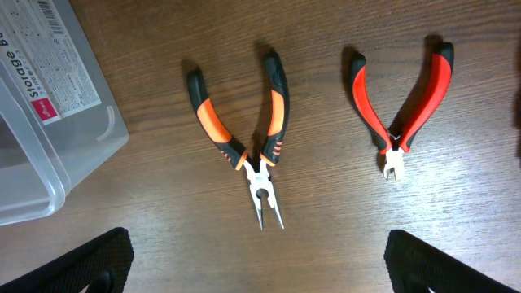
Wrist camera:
### Which is it in the photo: is the white label located at 35,29 to the left or to the right of the pliers located at 232,149?
Left.

### Would the gripper fingertips overshoot the white label located at 35,29 given a forward move of 19 cm? Return a boolean.
True

